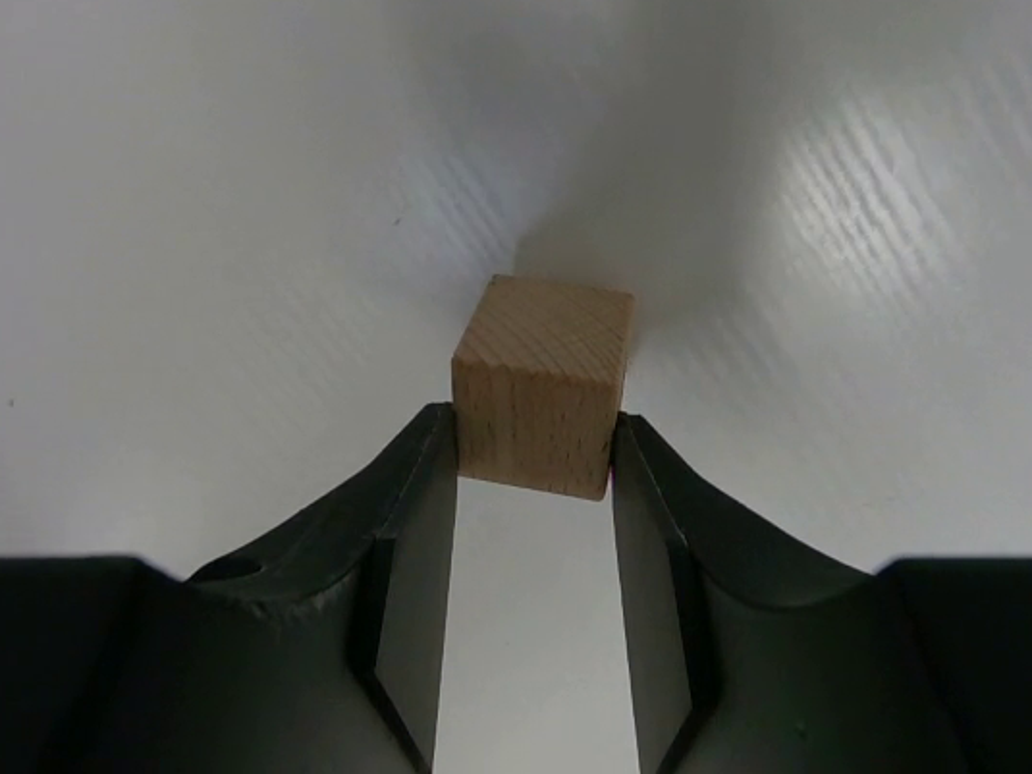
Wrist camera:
Planning a pinch grasp on the single wood block at (541, 383): how wide is it? -> The span of the single wood block at (541, 383) from edge to edge is 0.030 metres.
Can you tell how far the single wood block at (541, 383) is from the camera? -> The camera is separated from the single wood block at (541, 383) by 0.131 metres.
